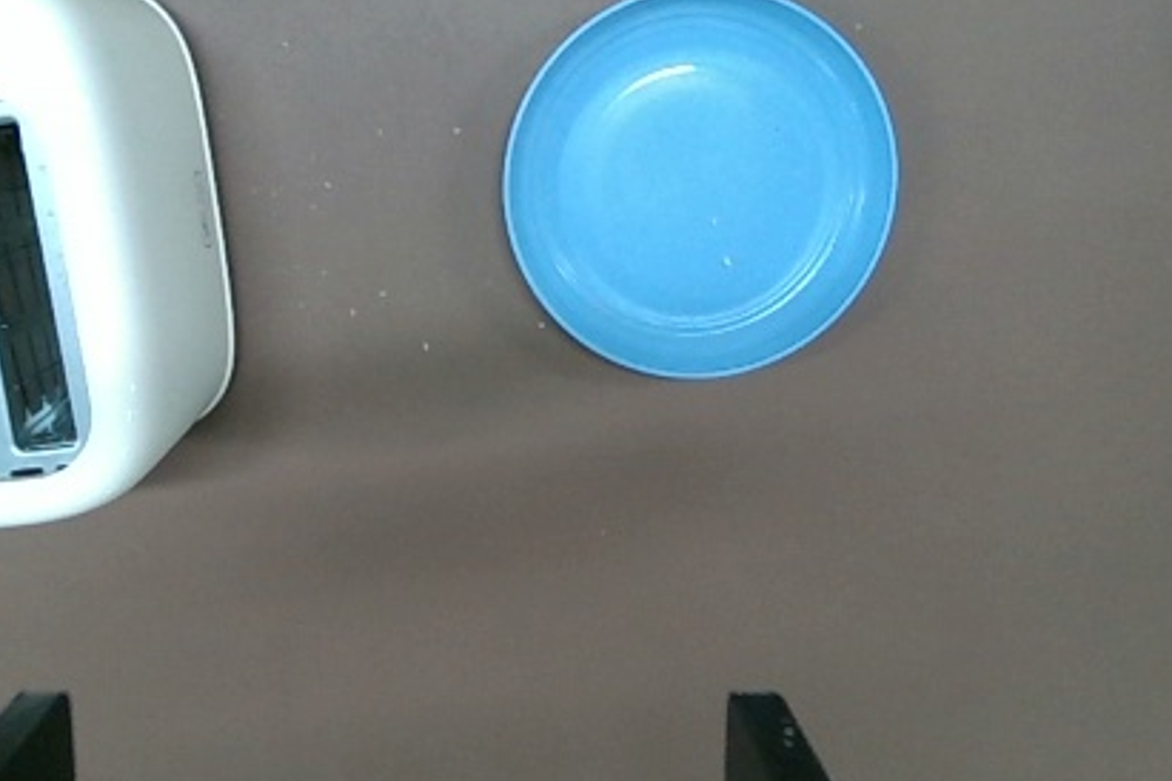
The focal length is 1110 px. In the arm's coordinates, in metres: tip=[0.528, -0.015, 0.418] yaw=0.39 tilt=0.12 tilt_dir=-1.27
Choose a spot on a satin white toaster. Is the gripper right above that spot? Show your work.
Satin white toaster: at (12, 297)
Spot straight below the gripper: (463, 244)
Gap right in the image: about -0.180 m
Gap up in the image: about 0.005 m, ignoring height (the point only appears below the landing spot because of the viewpoint)
Image right, in the arm's axes = (cos(yaw), sin(yaw)) = (cos(0.39), sin(0.39)) = (0.925, 0.380)
Image up, in the arm's axes = (-sin(yaw), cos(yaw)) = (-0.380, 0.925)
Move = gap right * image right + gap up * image up = -0.180 * (0.925, 0.380) + 0.005 * (-0.380, 0.925) = (-0.168, -0.064) m
Target = tip + move = (0.528, -0.015) + (-0.168, -0.064) = (0.360, -0.079) m
Length of the move = sqrt((-0.168)^2 + (-0.064)^2) = 0.180 m
Lined up (within 0.02 m)? 0.180 >= 0.02, so no
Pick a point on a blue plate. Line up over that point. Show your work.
Blue plate: at (702, 141)
Spot straight below the gripper: (463, 244)
Gap right in the image: about 0.124 m
Gap up in the image: about 0.053 m
Image right, in the arm's axes = (cos(yaw), sin(yaw)) = (cos(0.39), sin(0.39)) = (0.925, 0.380)
Image up, in the arm's axes = (-sin(yaw), cos(yaw)) = (-0.380, 0.925)
Move = gap right * image right + gap up * image up = 0.124 * (0.925, 0.380) + 0.053 * (-0.380, 0.925) = (0.095, 0.096) m
Target = tip + move = (0.528, -0.015) + (0.095, 0.096) = (0.623, 0.081) m
Length of the move = sqrt(0.095^2 + 0.096^2) = 0.135 m
Lined up already (within 0.02 m)? 0.135 >= 0.02, so no
